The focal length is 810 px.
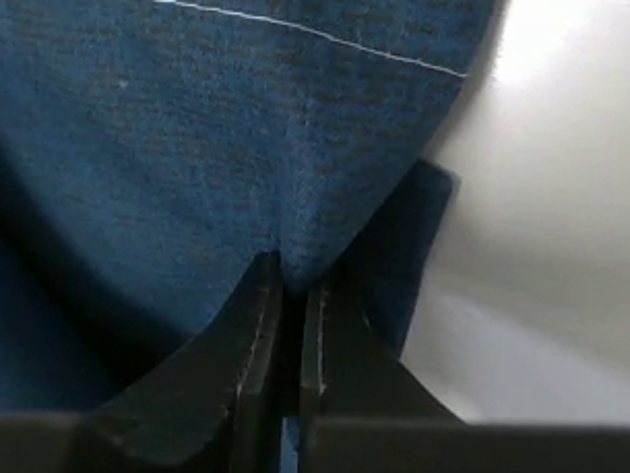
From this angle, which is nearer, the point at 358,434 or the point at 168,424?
the point at 358,434

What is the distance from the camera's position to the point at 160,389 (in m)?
0.087

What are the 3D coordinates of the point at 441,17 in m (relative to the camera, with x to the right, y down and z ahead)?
(0.018, -0.030, 0.110)

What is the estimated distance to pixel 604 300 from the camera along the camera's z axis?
0.122 meters

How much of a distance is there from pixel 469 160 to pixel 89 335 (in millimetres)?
96

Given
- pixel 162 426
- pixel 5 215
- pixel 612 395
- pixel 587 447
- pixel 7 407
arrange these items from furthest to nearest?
pixel 5 215
pixel 7 407
pixel 612 395
pixel 162 426
pixel 587 447

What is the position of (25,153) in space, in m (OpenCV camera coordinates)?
(-0.059, -0.017, 0.165)

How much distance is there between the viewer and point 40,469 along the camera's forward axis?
0.034m

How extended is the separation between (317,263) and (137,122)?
0.043 metres

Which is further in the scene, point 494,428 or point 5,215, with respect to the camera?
point 5,215

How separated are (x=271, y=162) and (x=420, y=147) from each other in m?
0.024

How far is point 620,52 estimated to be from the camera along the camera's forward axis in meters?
0.102

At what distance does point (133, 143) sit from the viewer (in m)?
0.146

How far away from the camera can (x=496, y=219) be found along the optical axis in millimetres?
126

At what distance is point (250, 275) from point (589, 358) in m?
0.055

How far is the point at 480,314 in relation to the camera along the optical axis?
0.450 feet

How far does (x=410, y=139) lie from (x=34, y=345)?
87 mm

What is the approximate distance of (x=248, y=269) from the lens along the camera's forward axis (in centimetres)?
13.4

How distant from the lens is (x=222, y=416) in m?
0.078

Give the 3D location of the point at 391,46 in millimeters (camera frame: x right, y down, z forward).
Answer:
(11, -27, 114)

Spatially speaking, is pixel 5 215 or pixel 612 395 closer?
pixel 612 395

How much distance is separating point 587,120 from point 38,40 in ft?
0.319

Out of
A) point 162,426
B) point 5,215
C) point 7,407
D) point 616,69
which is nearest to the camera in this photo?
point 162,426
